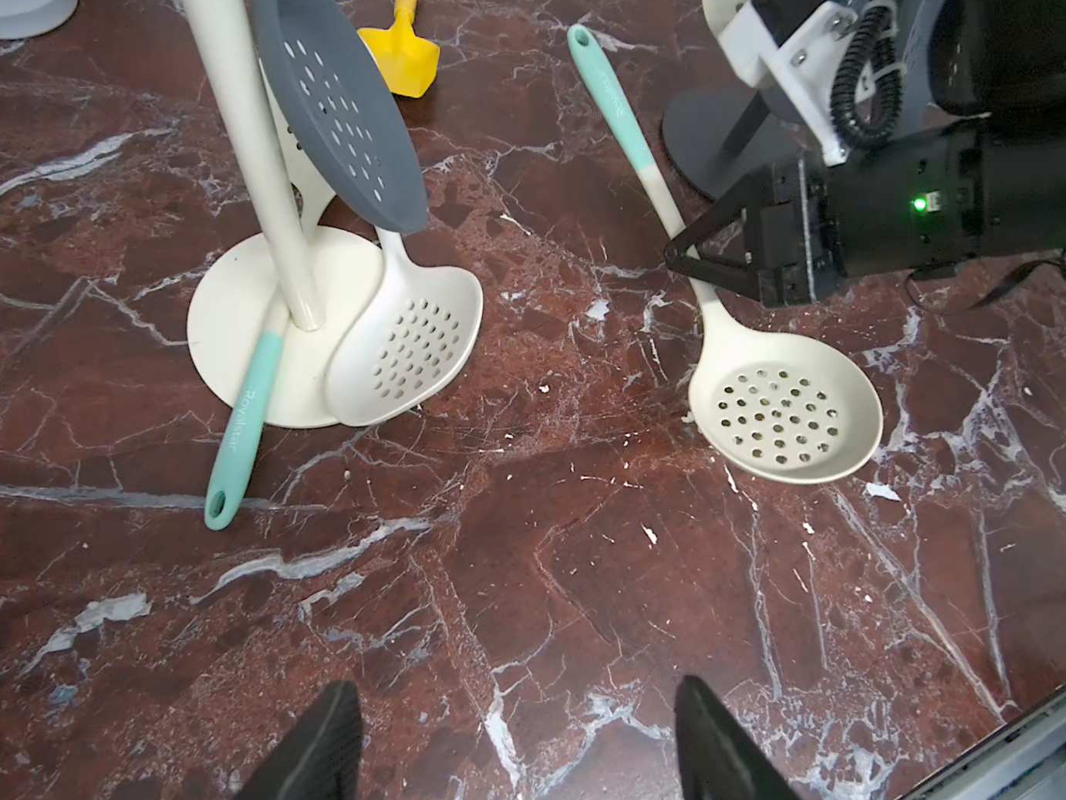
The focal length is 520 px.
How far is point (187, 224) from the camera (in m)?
0.35
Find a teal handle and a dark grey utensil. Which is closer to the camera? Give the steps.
Teal handle: pixel (244, 426), depth ≈ 29.1 cm
Dark grey utensil: pixel (326, 82), depth ≈ 21.3 cm
Depths: 21.3 < 29.1
Answer: dark grey utensil
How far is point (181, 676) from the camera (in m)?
0.26
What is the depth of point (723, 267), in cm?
30.6
